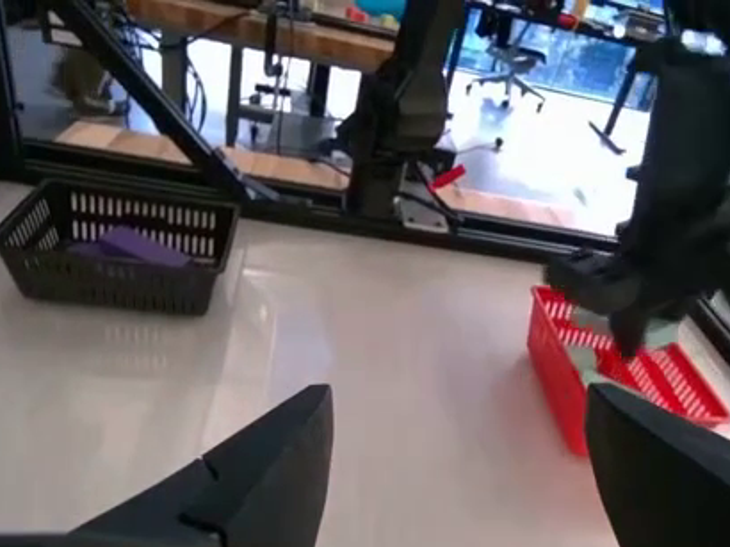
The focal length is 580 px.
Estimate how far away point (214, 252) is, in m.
0.50
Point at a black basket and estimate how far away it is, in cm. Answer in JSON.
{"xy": [68, 212], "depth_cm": 48.1}
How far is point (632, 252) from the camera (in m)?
0.37
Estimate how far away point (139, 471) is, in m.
0.33
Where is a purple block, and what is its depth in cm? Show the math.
Pixel: (123, 241)
Endpoints: (102, 235), (190, 257)
Apparent size = sqrt((190 - 102)^2 + (257 - 235)^2) = 91 px
True size: about 6.9 cm
Distance from the camera = focal length * true size / apparent size = 580 * 6.9 / 91 = 44.0 cm
